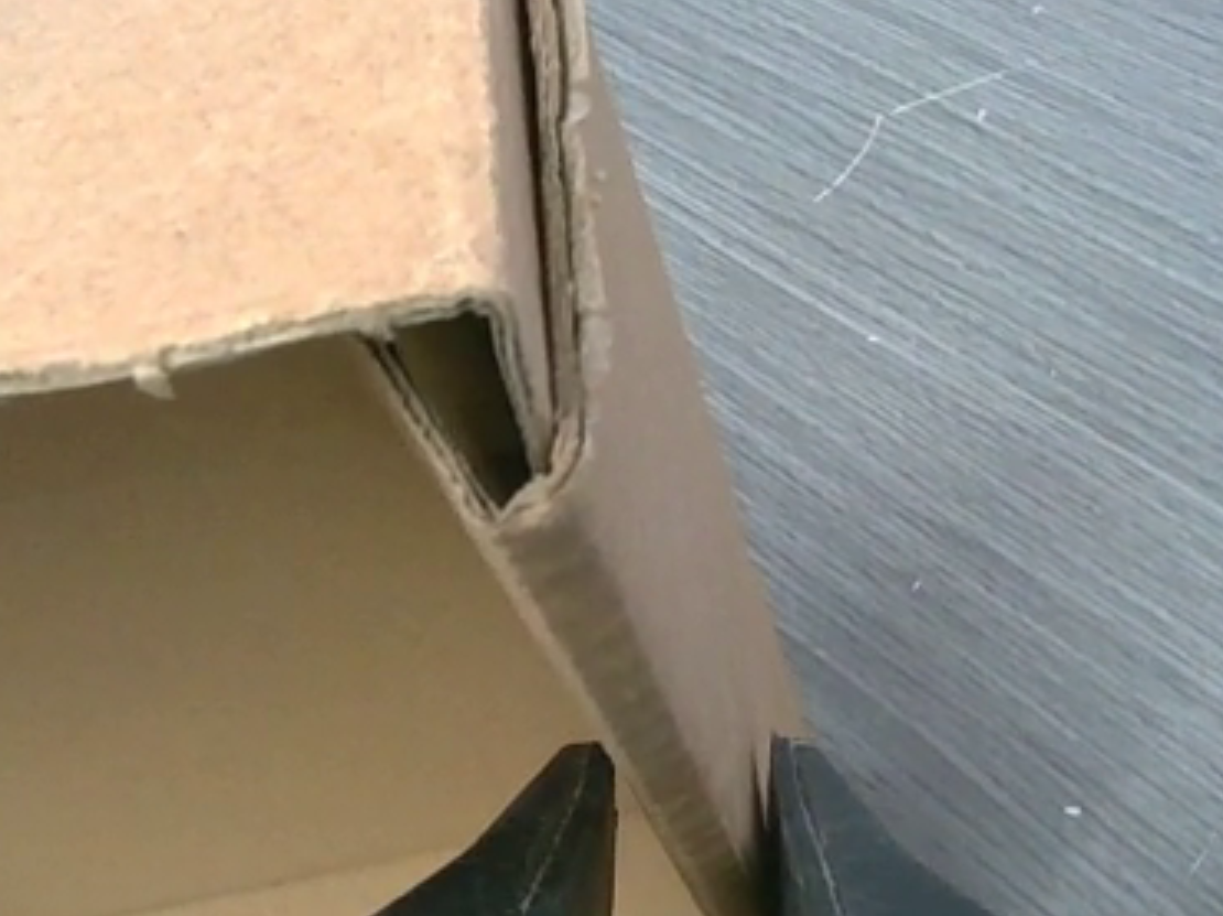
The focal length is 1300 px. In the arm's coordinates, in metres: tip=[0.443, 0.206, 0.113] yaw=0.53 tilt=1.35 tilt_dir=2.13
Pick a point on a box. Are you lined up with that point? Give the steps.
Box: pixel (229, 279)
Where the gripper would land, going straight down: (680, 762)
Error right in the image: about -0.014 m
Error up in the image: about 0.001 m
Image right, in the arm's axes = (cos(yaw), sin(yaw)) = (cos(0.53), sin(0.53)) = (0.863, 0.506)
Image up, in the arm's axes = (-sin(yaw), cos(yaw)) = (-0.506, 0.863)
Move = error right * image right + error up * image up = -0.014 * (0.863, 0.506) + 0.001 * (-0.506, 0.863) = (-0.013, -0.006) m
New position = tip + move = (0.443, 0.206) + (-0.013, -0.006) = (0.430, 0.200) m
Length of the move = sqrt((-0.013)^2 + (-0.006)^2) = 0.014 m
Lined up (within 0.02 m)? 0.014 < 0.02, so yes
